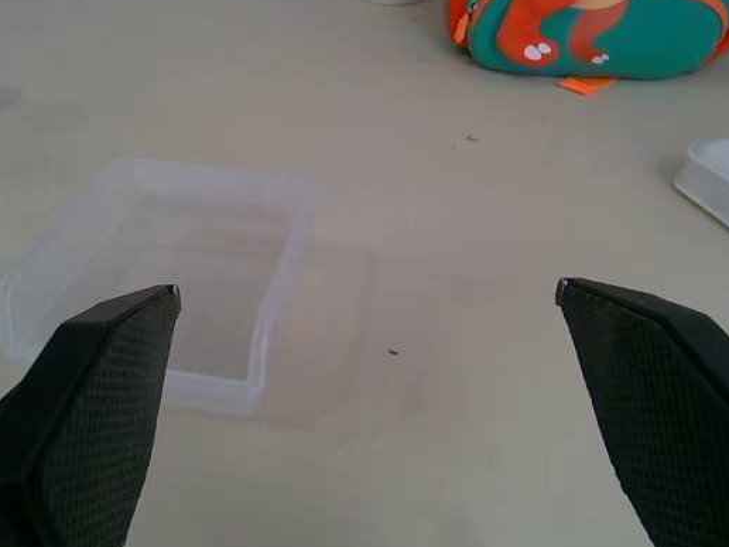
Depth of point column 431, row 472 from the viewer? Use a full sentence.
Looking through the camera, point column 431, row 472 is about 8 inches away.
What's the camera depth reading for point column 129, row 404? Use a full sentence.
From the viewpoint of this photo, point column 129, row 404 is 3 inches away.
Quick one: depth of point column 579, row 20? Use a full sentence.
The camera sees point column 579, row 20 at a depth of 17 inches.
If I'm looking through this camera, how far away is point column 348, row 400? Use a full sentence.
Point column 348, row 400 sits 9 inches from the camera.
